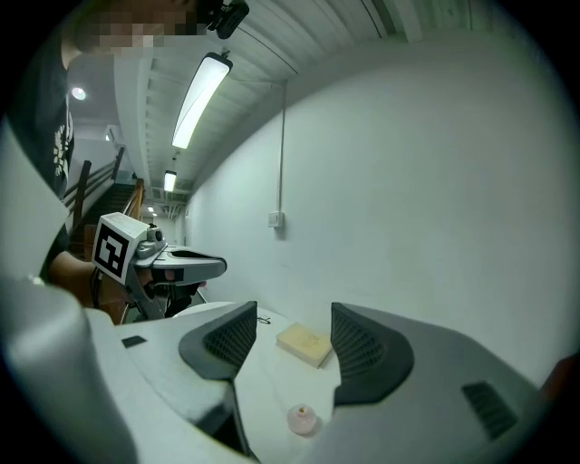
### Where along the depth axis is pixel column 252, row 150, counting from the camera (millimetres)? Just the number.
1077

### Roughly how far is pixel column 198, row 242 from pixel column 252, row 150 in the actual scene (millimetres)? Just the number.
1934

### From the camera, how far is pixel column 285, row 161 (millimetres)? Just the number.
801

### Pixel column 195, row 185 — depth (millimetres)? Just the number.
2766

